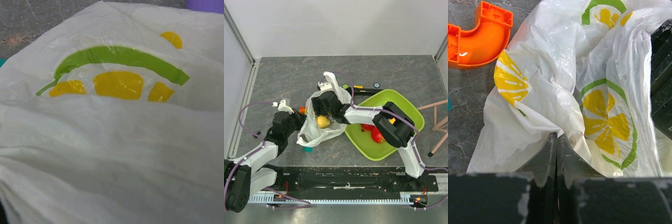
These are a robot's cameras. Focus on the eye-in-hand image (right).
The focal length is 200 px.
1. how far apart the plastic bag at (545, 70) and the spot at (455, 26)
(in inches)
3.4 inches.
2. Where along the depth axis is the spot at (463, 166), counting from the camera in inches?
6.9 inches.
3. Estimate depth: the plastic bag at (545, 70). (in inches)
6.2 inches.
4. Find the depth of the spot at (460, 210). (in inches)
1.2 inches.
